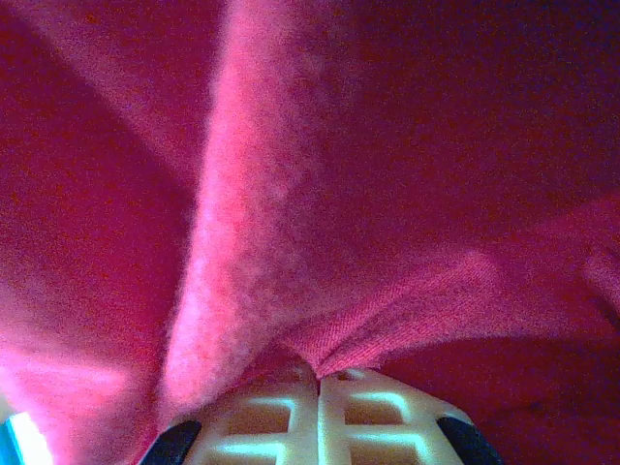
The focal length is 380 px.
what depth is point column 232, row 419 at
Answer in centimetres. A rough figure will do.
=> Maybe 7cm.
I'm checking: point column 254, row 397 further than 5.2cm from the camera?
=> yes
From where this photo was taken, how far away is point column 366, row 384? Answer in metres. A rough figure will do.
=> The camera is 0.08m from point column 366, row 384.
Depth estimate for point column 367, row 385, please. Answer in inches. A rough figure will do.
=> Depth: 3in.
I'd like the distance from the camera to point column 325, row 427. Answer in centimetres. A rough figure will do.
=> Close to 6cm.
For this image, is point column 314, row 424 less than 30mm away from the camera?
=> no
